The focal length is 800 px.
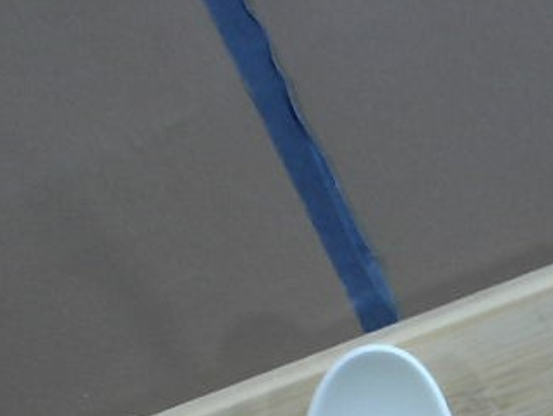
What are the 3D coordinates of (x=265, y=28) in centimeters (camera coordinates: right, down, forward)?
(-0.2, -4.1, 18.7)

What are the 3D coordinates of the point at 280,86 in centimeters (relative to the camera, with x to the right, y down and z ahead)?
(0.1, -2.8, 18.6)

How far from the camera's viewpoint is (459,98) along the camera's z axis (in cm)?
18.6

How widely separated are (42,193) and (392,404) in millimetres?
92

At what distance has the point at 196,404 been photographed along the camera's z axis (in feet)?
0.55

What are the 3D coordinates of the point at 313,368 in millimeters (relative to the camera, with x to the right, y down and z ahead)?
(8, 34, 166)

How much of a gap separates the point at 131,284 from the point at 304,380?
4.7 cm

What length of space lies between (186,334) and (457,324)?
61 millimetres

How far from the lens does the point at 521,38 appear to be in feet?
0.61

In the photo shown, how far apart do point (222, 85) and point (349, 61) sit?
30 mm

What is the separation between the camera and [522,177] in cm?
18.4

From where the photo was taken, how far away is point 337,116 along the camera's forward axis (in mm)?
185

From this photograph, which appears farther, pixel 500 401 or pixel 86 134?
pixel 86 134

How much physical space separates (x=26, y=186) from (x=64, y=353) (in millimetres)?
39

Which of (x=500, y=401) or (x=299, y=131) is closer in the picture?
(x=500, y=401)

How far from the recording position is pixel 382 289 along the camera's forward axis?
7.17 inches

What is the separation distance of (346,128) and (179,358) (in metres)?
0.07

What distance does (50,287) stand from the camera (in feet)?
0.60

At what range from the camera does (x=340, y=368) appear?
157 mm

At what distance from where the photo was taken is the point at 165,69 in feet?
0.61
